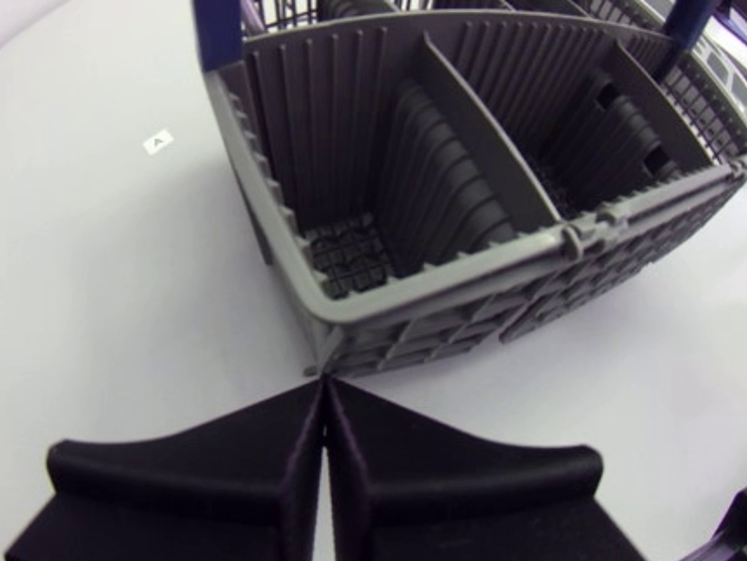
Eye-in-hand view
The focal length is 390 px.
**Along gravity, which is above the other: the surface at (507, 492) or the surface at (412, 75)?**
surface at (507, 492)

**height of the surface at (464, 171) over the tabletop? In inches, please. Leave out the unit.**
3.1

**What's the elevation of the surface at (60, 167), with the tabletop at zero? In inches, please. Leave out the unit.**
0.0

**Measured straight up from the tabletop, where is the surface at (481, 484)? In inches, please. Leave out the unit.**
5.2

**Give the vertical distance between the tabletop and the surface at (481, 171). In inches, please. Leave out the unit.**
3.3

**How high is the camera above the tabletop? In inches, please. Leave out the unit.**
6.9

